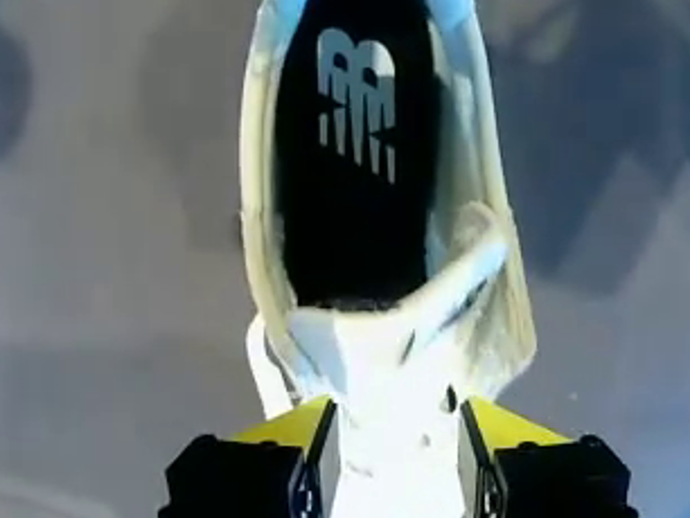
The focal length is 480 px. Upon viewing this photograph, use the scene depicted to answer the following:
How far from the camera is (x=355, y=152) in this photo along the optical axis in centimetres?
17.5

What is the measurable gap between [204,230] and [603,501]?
200 millimetres

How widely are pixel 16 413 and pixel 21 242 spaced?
0.127 meters

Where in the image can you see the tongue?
(391, 480)

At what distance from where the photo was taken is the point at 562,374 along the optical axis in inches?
9.97

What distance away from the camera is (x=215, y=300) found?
9.18 inches

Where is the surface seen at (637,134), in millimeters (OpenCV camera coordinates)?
(154, -65, 212)

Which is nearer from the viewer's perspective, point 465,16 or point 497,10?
point 465,16

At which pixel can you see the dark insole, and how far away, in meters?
[352,134], 0.172 meters

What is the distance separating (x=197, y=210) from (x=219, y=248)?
0.070 ft

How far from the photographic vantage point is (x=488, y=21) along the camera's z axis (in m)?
0.195

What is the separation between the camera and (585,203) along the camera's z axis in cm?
22.3

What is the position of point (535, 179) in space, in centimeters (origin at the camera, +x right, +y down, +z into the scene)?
(9.4, -3.9, 21.8)

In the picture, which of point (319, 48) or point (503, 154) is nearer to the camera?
point (319, 48)

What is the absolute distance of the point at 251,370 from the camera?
0.805 feet

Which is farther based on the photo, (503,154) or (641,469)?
(641,469)

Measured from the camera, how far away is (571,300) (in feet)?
0.783

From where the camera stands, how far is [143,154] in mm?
211

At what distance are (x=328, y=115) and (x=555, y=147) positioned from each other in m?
0.119
